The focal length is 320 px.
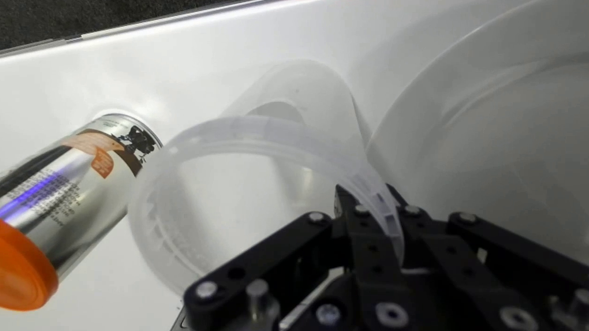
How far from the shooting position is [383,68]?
8.15 inches

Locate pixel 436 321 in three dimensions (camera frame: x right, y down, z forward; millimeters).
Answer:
(36, 39, 81)

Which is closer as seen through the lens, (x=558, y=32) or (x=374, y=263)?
(x=374, y=263)

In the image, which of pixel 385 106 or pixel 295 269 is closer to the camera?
pixel 295 269

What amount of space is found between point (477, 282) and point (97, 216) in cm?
21.5

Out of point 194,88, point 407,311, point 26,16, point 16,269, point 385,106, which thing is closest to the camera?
point 407,311

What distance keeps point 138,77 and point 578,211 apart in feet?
1.079

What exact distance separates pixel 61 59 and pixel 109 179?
11.1 cm

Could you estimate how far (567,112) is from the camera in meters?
0.194

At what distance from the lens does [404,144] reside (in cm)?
22.2

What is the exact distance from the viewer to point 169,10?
1.120 m

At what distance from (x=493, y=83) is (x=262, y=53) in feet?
0.482

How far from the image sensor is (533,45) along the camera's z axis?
182mm

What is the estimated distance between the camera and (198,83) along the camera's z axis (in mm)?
237

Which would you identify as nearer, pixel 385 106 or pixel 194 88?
pixel 385 106

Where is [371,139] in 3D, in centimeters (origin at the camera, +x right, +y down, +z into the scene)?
(5.4, -1.8, 22.6)

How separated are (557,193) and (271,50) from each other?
21.6 cm

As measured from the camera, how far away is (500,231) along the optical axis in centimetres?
11.7

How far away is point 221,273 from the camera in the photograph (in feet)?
0.309

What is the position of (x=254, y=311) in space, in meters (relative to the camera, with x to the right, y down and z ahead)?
(-0.011, 0.040, 0.087)

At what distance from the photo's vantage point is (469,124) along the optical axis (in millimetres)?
209

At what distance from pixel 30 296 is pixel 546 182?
325 mm

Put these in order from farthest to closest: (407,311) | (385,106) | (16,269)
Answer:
(385,106)
(16,269)
(407,311)
